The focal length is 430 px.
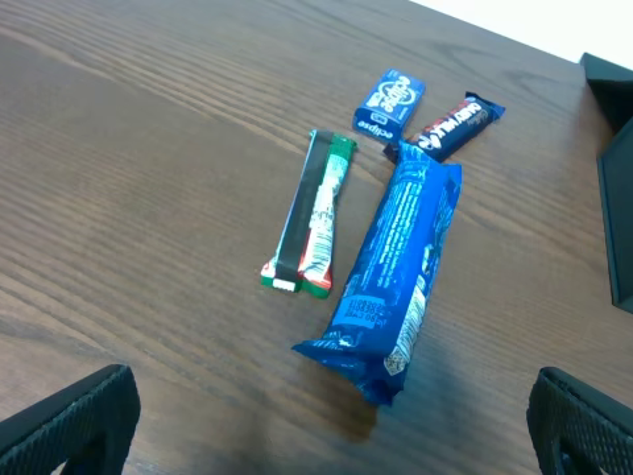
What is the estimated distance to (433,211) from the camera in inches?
9.60

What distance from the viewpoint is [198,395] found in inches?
7.97

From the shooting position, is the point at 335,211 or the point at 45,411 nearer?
the point at 45,411

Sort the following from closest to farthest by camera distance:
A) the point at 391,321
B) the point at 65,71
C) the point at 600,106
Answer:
1. the point at 391,321
2. the point at 65,71
3. the point at 600,106

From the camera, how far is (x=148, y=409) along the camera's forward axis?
0.195 meters

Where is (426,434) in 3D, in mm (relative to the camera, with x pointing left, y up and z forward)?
(-55, -98, 209)

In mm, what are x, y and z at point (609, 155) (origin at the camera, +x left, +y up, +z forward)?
(-268, 75, 379)

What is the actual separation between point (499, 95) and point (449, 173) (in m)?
0.214

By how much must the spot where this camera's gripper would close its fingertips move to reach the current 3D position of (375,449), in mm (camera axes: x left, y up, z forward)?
(-26, -66, 106)

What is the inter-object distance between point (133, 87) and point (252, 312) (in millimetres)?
212

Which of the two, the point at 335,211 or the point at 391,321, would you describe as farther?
the point at 335,211

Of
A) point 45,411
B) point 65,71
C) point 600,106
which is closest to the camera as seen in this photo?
point 45,411

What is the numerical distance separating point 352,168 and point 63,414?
0.267 meters

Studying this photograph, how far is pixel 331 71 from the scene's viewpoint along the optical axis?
15.67 inches

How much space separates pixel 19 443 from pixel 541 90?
0.525 m

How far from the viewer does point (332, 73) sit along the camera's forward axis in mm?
397

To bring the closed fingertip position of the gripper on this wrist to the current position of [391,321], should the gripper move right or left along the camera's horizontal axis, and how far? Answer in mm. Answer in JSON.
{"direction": "right", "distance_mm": 32}

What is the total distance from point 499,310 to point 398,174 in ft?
0.347

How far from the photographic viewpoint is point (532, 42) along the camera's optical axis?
21.06 inches

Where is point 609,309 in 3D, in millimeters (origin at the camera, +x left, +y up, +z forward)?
(-199, -49, 282)

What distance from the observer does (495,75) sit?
0.458 meters

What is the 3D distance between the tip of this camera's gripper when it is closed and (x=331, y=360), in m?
0.111

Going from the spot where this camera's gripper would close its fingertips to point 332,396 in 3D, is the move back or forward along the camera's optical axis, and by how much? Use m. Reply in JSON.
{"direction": "forward", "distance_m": 0.117}

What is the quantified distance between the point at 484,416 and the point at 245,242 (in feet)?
0.538

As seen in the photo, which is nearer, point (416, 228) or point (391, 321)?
point (391, 321)

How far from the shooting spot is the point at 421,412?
21.6 cm

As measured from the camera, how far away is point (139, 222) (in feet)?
0.839
